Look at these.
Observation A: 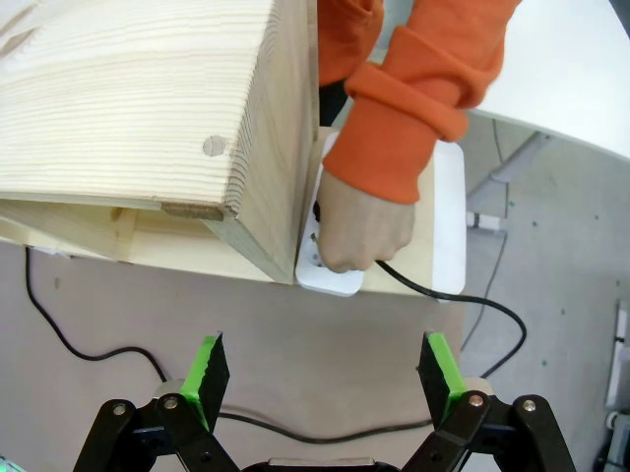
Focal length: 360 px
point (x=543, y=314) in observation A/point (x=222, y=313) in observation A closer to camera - Point (x=222, y=313) in observation A.
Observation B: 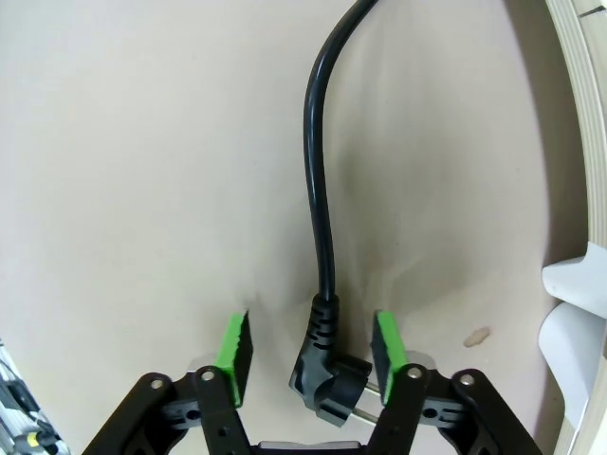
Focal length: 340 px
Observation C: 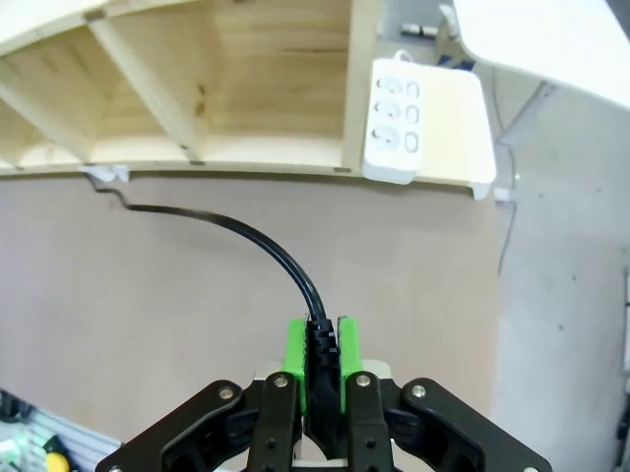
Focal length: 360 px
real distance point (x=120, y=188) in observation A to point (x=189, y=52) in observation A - 62 mm.
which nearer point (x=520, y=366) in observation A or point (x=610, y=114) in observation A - Point (x=610, y=114) in observation A.
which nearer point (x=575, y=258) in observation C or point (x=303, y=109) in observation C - Point (x=303, y=109) in observation C.
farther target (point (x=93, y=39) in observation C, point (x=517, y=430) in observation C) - Point (x=517, y=430) in observation C.
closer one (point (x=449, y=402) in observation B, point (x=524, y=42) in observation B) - Point (x=449, y=402) in observation B.
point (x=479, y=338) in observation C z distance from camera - 437 mm.
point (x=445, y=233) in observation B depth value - 150 mm.
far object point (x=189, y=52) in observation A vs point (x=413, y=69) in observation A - Point (x=413, y=69) in observation A.
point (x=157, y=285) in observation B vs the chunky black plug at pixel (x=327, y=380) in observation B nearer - The chunky black plug at pixel (x=327, y=380) in observation B.
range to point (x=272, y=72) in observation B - 137 mm.
